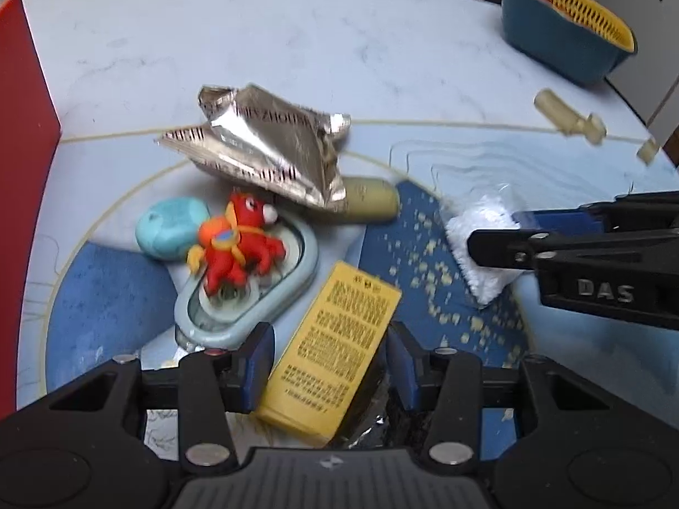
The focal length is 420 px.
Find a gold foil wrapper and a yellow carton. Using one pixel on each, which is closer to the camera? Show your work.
Gold foil wrapper: at (262, 140), depth ≈ 19.6 cm
Yellow carton: at (314, 382), depth ≈ 13.9 cm
Depths: 13.9 < 19.6
Closer to the camera: yellow carton
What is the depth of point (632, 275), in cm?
10.6
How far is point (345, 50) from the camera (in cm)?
33.8
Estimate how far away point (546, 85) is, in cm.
37.2
